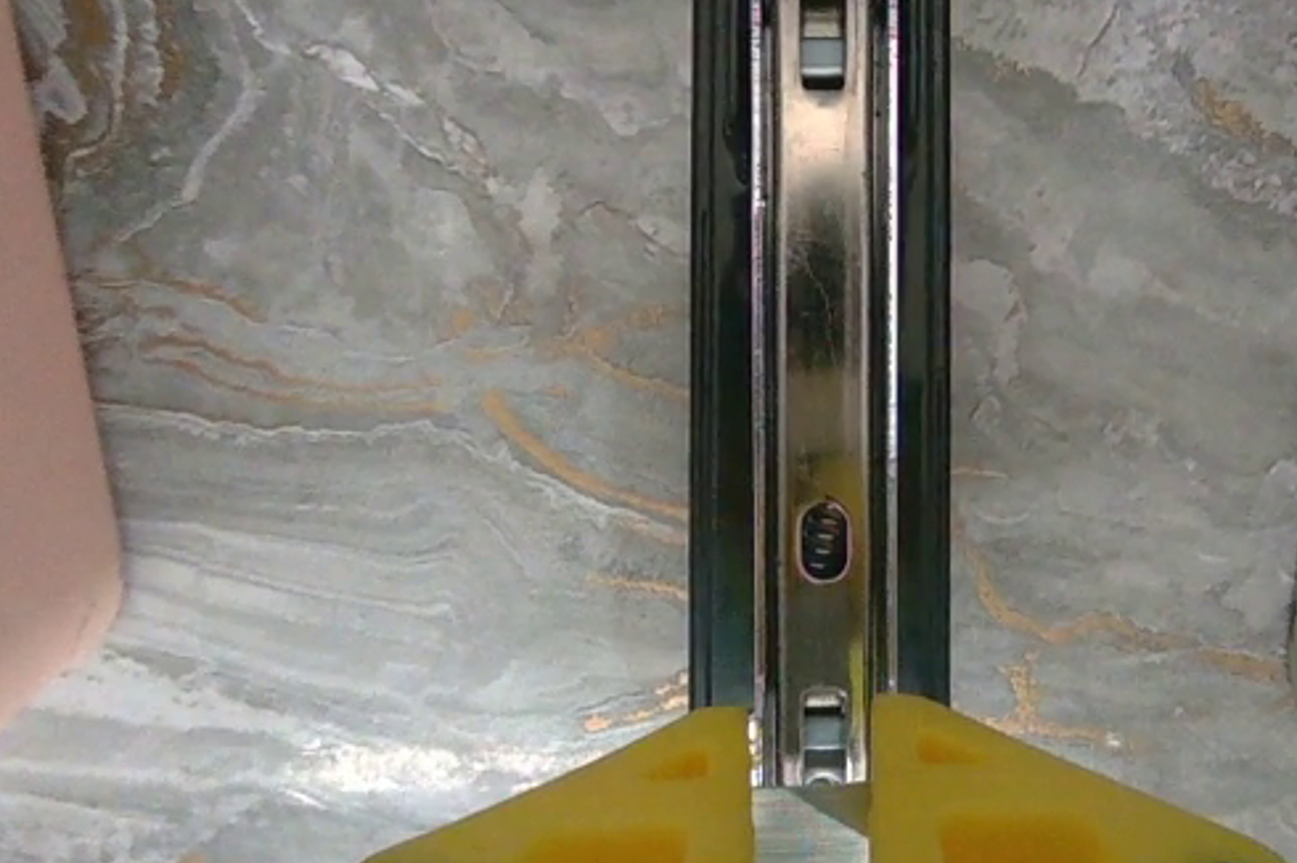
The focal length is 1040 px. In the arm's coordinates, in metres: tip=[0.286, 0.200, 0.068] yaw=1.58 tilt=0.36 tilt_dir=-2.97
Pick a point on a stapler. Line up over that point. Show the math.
Stapler: at (821, 263)
Going straight down, the gripper lands at: (822, 673)
Error right in the image: about 0.000 m
Error up in the image: about 0.045 m
Image right, in the arm's axes = (cos(yaw), sin(yaw)) = (cos(1.58), sin(1.58)) = (-0.009, 1.000)
Image up, in the arm's axes = (-sin(yaw), cos(yaw)) = (-1.000, -0.009)
Move = error right * image right + error up * image up = 0.000 * (-0.009, 1.000) + 0.045 * (-1.000, -0.009) = (-0.045, 0.000) m
New position = tip + move = (0.286, 0.200) + (-0.045, 0.000) = (0.241, 0.200) m
Distance to move = sqrt((-0.045)^2 + 0.000^2) = 0.045 m
Lined up already (within 0.02 m)? 0.045 >= 0.02, so no
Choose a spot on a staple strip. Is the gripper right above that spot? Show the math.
Staple strip: at (811, 859)
Going straight down, the gripper lands at: (822, 673)
Error right in the image: about -0.001 m
Error up in the image: about -0.018 m
Image right, in the arm's axes = (cos(yaw), sin(yaw)) = (cos(1.58), sin(1.58)) = (-0.009, 1.000)
Image up, in the arm's axes = (-sin(yaw), cos(yaw)) = (-1.000, -0.009)
Move = error right * image right + error up * image up = -0.001 * (-0.009, 1.000) + (-0.018) * (-1.000, -0.009) = (0.018, -0.001) m
New position = tip + move = (0.286, 0.200) + (0.018, -0.001) = (0.304, 0.199) m
Distance to move = sqrt(0.018^2 + (-0.001)^2) = 0.018 m
Lined up (within 0.02 m)? 0.018 < 0.02, so yes
